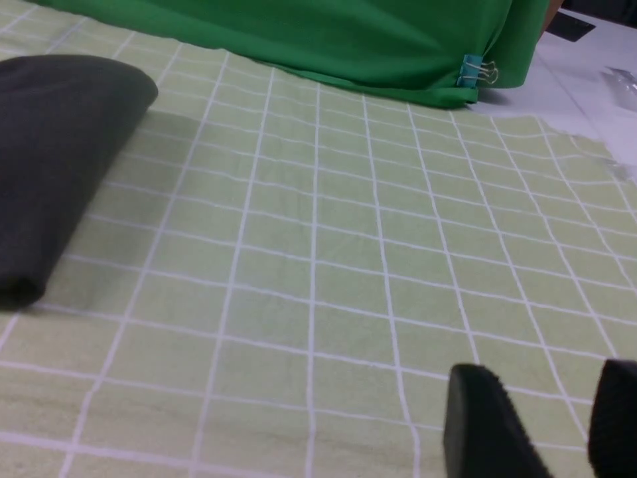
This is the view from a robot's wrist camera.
- farther item, the spot at x=431, y=122 vs the spot at x=615, y=76: The spot at x=615, y=76.
- the spot at x=535, y=89 z-depth: 76.4 cm.
- depth of the spot at x=166, y=34: 62.3 cm.
- nearer the camera, the spot at x=51, y=359 or the spot at x=449, y=366: The spot at x=51, y=359.
- viewer distance to the spot at x=245, y=178: 44.2 cm.
